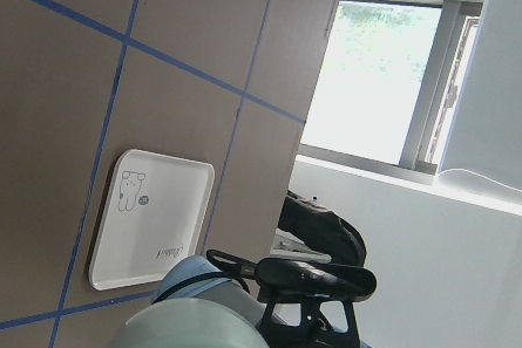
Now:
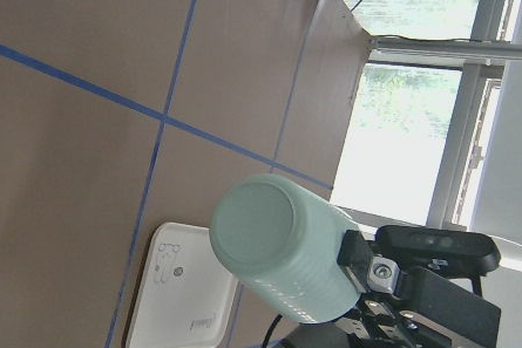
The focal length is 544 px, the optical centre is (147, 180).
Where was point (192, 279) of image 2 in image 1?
[159, 208]
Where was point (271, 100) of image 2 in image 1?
[242, 27]
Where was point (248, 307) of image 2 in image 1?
[216, 239]
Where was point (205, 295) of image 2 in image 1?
[172, 226]
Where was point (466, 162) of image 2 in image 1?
[441, 101]
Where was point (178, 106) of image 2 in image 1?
[142, 28]
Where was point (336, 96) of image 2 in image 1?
[310, 27]
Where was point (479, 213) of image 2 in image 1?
[451, 152]
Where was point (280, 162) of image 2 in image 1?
[251, 93]
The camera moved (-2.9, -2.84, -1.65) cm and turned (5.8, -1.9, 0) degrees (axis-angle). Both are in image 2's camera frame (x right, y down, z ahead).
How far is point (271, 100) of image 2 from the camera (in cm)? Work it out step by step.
Match in image 1: (242, 27)
Lens distortion: small
With the camera's turn undone = (242, 27) rotated by (-5.8, 1.9, 0) degrees = (258, 84)
Parallax in y = 84 - 100 = -16 px
Pixels from centre = 84 - 180 = -96 px
Depth = (focal length * move down - pixels from centre * move ahead) / parallax = (544 * (-2.84) - (-96) * (-1.65)) / (-16) = (-1544.96 - 158.4) / (-16) = -1703.36 / (-16) = 106.5 cm
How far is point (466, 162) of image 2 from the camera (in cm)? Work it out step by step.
Match in image 1: (441, 101)
Lens distortion: small
With the camera's turn undone = (441, 101) rotated by (-5.8, 1.9, 0) degrees = (462, 156)
Parallax in y = 156 - 162 = -6 px, too small to triangulate
Estimated depth: about 238.4 cm
